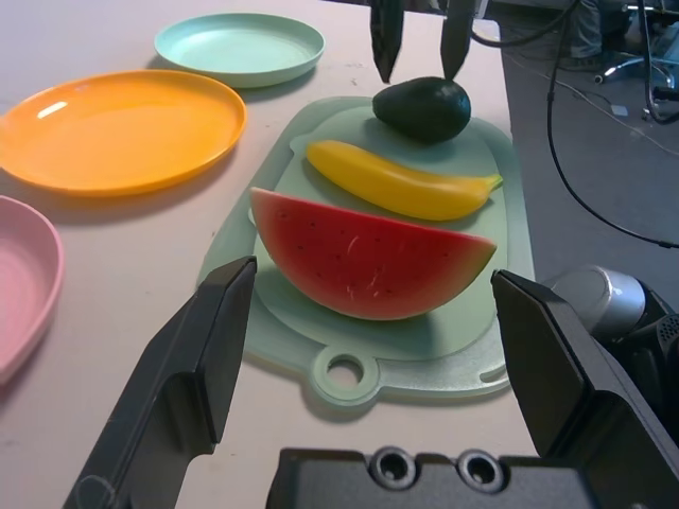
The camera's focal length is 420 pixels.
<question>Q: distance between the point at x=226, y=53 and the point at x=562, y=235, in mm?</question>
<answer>About 1403 mm</answer>
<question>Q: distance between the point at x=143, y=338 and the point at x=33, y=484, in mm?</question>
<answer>About 78 mm</answer>
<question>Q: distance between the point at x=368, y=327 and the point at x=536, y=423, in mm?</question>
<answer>About 146 mm</answer>
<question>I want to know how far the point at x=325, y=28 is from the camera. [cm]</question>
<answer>About 62 cm</answer>
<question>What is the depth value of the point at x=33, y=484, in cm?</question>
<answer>About 18 cm</answer>
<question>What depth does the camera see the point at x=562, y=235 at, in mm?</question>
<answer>About 1527 mm</answer>
